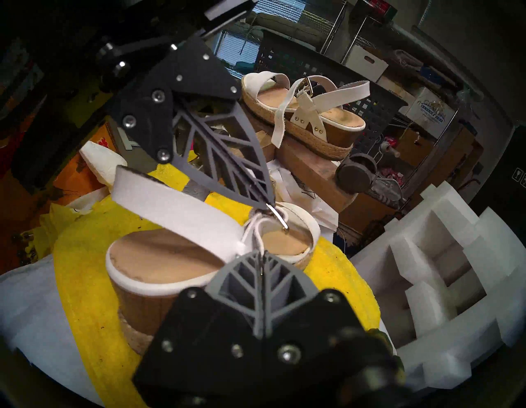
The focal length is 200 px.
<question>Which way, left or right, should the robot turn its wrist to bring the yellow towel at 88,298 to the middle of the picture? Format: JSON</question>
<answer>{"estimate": "left"}</answer>
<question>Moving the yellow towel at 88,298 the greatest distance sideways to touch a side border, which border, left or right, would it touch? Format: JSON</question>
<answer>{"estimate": "right"}</answer>
